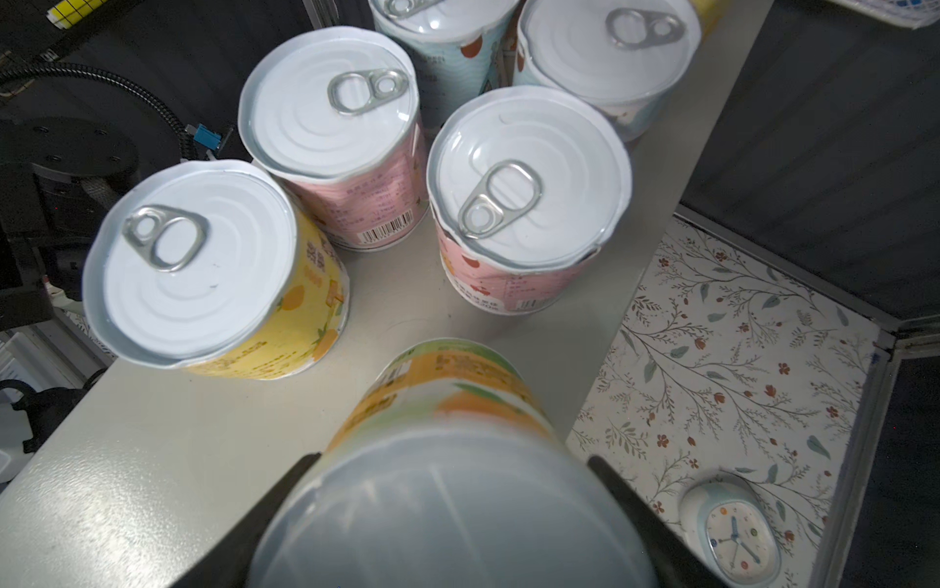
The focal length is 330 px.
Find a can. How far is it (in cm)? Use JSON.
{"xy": [331, 131], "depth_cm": 13.3}
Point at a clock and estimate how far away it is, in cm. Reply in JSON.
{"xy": [729, 533], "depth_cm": 40.4}
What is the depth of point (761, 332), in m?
0.50
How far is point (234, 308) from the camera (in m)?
0.11
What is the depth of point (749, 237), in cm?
56.3
